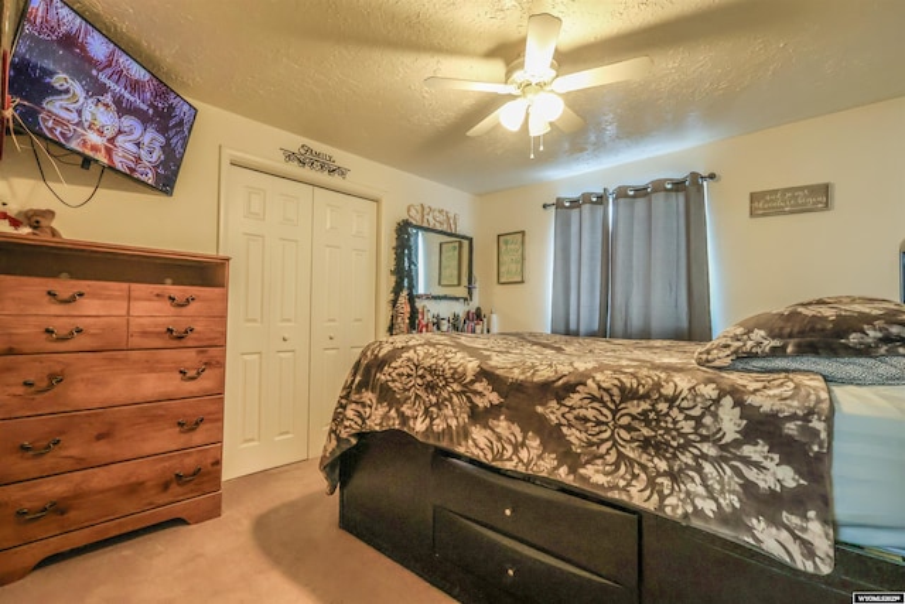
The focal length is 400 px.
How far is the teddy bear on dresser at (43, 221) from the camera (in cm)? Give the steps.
Edges: (21, 213), (61, 237)
Physical size ≈ 20.7 cm
Size in the image = √((61 - 21)² + (237 - 213)²) = 47 px
Distance from the camera = focal length · physical size / size in the image = 400 · 20.7 / 47 = 176.2 cm
